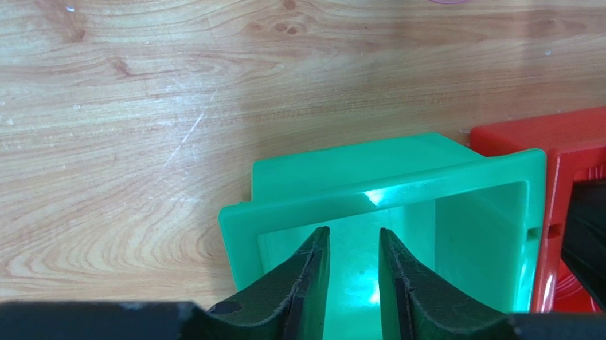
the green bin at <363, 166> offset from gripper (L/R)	Right: 4mm.
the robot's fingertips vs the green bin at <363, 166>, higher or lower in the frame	Lower.
